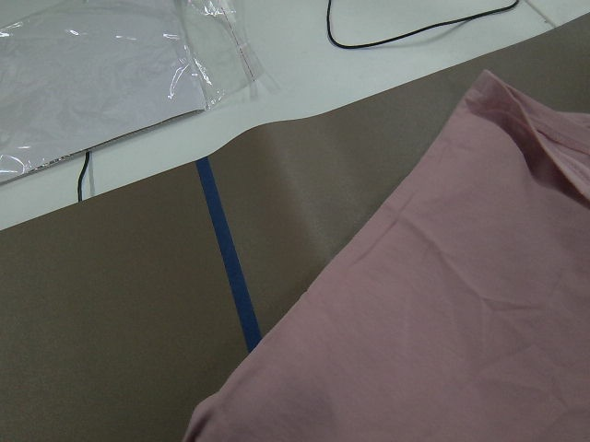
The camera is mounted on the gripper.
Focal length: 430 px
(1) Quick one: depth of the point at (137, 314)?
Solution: 27.3 centimeters
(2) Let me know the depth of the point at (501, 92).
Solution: 31.5 centimeters
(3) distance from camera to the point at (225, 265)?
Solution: 28.1 centimeters
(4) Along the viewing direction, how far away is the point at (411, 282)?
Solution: 25.7 centimeters
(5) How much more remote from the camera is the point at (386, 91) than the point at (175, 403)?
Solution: 8.9 centimeters
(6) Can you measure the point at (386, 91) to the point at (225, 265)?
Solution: 18.2 centimeters
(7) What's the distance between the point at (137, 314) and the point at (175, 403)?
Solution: 6.2 centimeters
